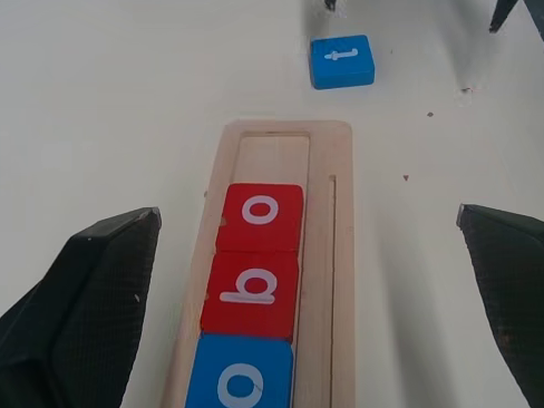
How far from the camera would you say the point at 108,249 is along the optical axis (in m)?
0.075

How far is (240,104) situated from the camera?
0.671ft

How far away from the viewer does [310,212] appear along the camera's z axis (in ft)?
0.516

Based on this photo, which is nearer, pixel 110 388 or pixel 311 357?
pixel 110 388

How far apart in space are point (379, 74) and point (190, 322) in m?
0.143

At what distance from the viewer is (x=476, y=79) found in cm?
19.8

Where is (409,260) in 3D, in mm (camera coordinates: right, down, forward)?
(47, 19, 151)

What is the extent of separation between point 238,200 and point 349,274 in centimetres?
4.5

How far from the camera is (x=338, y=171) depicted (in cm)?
16.8

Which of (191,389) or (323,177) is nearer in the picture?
(191,389)

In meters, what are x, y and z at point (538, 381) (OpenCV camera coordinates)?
(0.046, 0.030, 0.075)

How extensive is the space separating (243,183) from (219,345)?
0.057 meters

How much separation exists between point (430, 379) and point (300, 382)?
3.9 centimetres

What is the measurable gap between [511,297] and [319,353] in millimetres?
61

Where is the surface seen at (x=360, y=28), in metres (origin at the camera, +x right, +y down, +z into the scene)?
(0.047, -0.094, 0.228)

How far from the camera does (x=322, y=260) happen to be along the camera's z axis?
14.6cm

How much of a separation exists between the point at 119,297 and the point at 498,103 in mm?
178

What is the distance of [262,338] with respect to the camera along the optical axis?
124mm

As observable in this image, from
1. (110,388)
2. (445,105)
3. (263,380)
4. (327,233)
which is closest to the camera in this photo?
(110,388)

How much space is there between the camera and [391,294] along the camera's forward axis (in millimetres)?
144

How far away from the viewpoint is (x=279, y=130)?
0.189 metres

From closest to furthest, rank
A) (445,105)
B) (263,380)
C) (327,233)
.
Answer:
(263,380) → (327,233) → (445,105)
